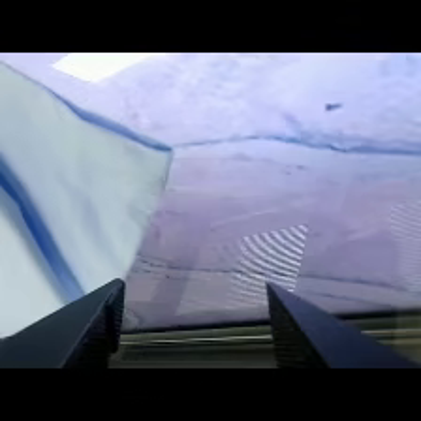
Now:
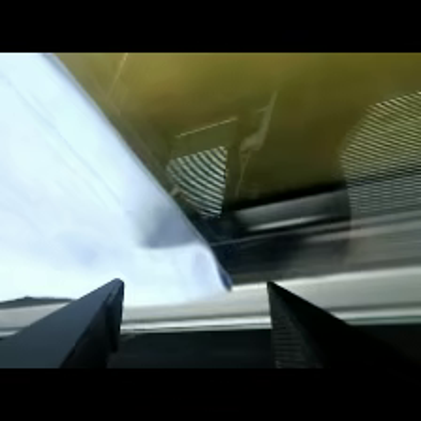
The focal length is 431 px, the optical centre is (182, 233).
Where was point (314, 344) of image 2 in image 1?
on the gripper
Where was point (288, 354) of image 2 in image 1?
on the gripper
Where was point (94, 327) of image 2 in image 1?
on the gripper
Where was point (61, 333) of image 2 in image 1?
on the gripper
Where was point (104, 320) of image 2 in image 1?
on the gripper
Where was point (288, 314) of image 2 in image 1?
on the gripper
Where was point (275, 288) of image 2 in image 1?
on the gripper
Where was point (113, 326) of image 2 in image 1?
on the gripper
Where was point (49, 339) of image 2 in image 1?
on the gripper
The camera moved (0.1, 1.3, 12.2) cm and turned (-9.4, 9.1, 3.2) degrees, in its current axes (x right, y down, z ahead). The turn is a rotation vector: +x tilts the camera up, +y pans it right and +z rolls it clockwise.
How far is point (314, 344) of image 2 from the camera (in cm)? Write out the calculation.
In image 1: it moves with the camera, so can't triangulate
Estimated depth ≈ 11.6 cm
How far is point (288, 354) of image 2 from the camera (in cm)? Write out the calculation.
In image 1: it moves with the camera, so can't triangulate
Estimated depth ≈ 14.0 cm
